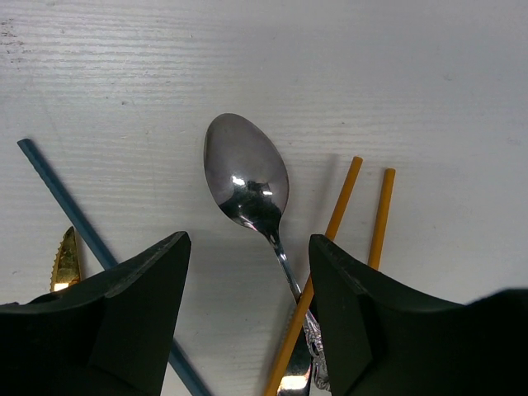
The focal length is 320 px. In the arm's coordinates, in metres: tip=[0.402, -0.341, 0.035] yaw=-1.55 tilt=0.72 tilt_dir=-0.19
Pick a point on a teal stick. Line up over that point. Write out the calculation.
Teal stick: pixel (62, 194)
Spot straight below the gripper: (246, 234)
Gap right in the picture ≈ -0.083 m
Gap up in the picture ≈ 0.021 m
Picture right, in the arm's axes = (cos(yaw), sin(yaw)) = (cos(-1.55), sin(-1.55)) = (0.021, -1.000)
Picture up, in the arm's axes = (-sin(yaw), cos(yaw)) = (1.000, 0.021)
Move = gap right × picture right + gap up × picture up = -0.083 × (0.021, -1.000) + 0.021 × (1.000, 0.021) = (0.019, 0.083) m
New position = tip + move = (0.402, -0.341) + (0.019, 0.083) = (0.421, -0.258) m
Distance to move = √(0.019² + 0.083²) = 0.085 m
Lined up already (within 0.02 m)? 0.085 ≥ 0.02, so no
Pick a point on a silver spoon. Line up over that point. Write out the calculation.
Silver spoon: pixel (246, 173)
Spot straight below the gripper: (246, 234)
Gap right in the picture ≈ -0.001 m
Gap up in the picture ≈ 0.031 m
Picture right, in the arm's axes = (cos(yaw), sin(yaw)) = (cos(-1.55), sin(-1.55)) = (0.021, -1.000)
Picture up, in the arm's axes = (-sin(yaw), cos(yaw)) = (1.000, 0.021)
Move = gap right × picture right + gap up × picture up = -0.001 × (0.021, -1.000) + 0.031 × (1.000, 0.021) = (0.031, 0.002) m
New position = tip + move = (0.402, -0.341) + (0.031, 0.002) = (0.433, -0.339) m
Distance to move = √(0.031² + 0.002²) = 0.031 m
Lined up already (within 0.02 m)? 0.031 ≥ 0.02, so no
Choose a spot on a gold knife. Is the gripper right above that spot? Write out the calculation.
Gold knife: pixel (64, 260)
Spot straight below the gripper: (246, 234)
Gap right in the picture ≈ -0.085 m
Gap up in the picture ≈ -0.009 m
Picture right, in the arm's axes = (cos(yaw), sin(yaw)) = (cos(-1.55), sin(-1.55)) = (0.021, -1.000)
Picture up, in the arm's axes = (-sin(yaw), cos(yaw)) = (1.000, 0.021)
Move = gap right × picture right + gap up × picture up = -0.085 × (0.021, -1.000) + (-0.009) × (1.000, 0.021) = (-0.011, 0.085) m
New position = tip + move = (0.402, -0.341) + (-0.011, 0.085) = (0.391, -0.256) m
Distance to move = √((-0.011)² + 0.085²) = 0.086 m
Lined up (within 0.02 m)? 0.086 ≥ 0.02, so no
